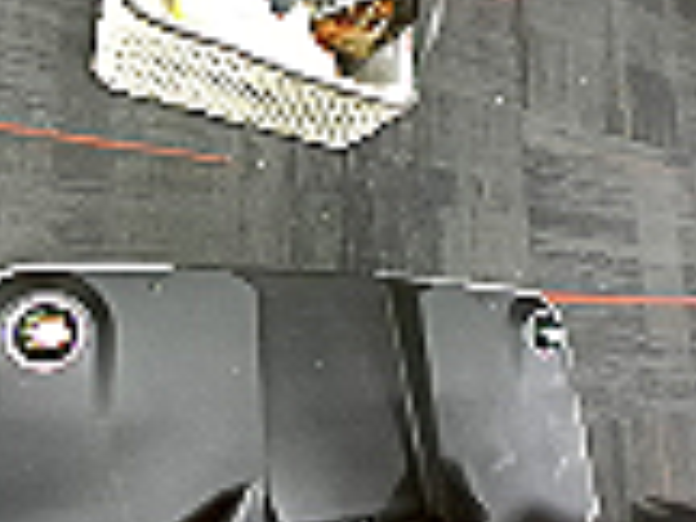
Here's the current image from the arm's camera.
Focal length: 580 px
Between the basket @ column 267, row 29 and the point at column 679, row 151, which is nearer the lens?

the basket @ column 267, row 29

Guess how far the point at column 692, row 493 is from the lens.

roughly 129.5 cm

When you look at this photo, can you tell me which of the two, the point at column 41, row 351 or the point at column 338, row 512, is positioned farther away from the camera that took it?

the point at column 338, row 512

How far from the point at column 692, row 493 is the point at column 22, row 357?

roughly 141.1 cm

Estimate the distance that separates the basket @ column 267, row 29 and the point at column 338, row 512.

roughly 57.2 cm

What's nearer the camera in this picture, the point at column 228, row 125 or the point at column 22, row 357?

the point at column 22, row 357

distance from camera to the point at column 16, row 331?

roughly 41.8 cm

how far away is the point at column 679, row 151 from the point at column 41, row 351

roughly 155.4 cm

